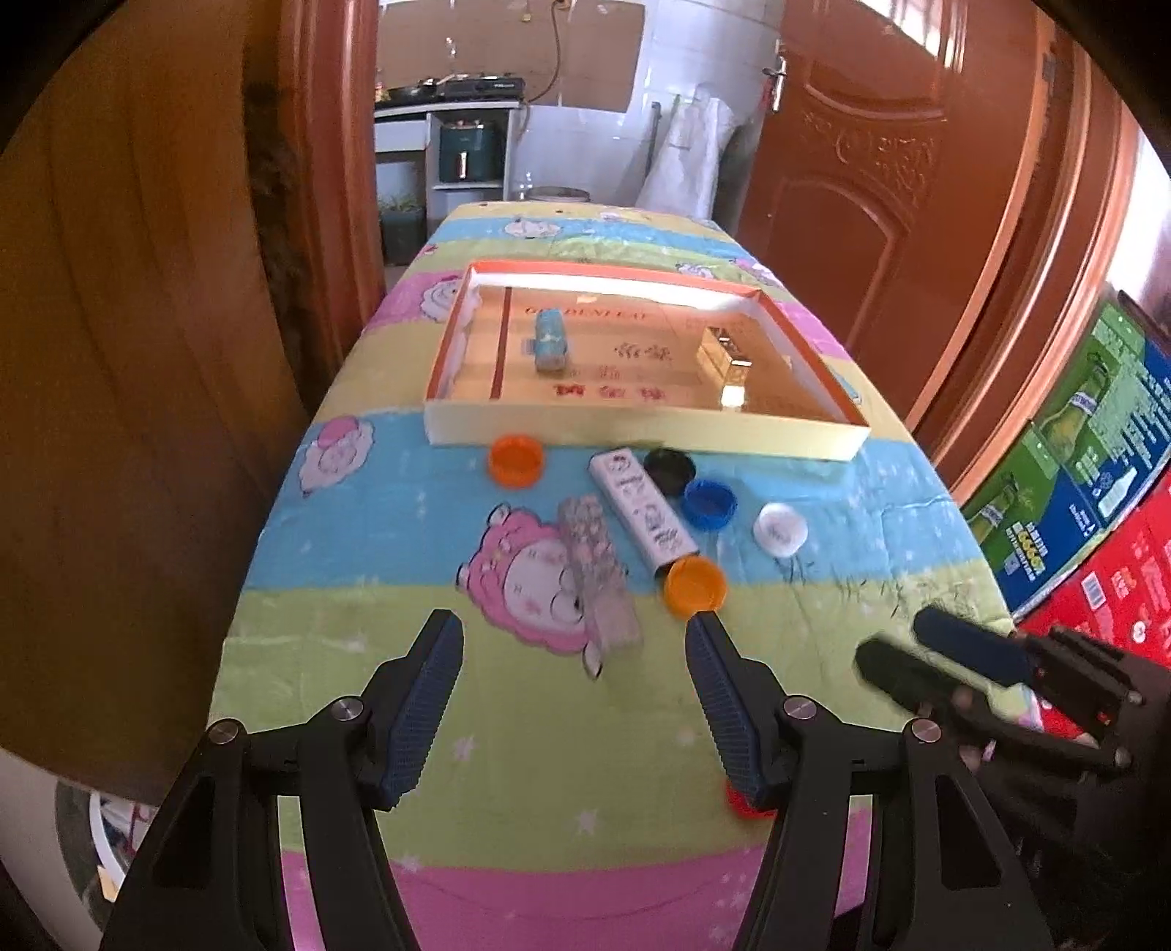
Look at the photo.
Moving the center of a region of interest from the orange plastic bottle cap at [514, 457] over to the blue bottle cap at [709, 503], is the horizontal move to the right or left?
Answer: right
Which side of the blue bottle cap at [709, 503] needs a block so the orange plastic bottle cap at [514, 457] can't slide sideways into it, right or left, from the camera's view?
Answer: left
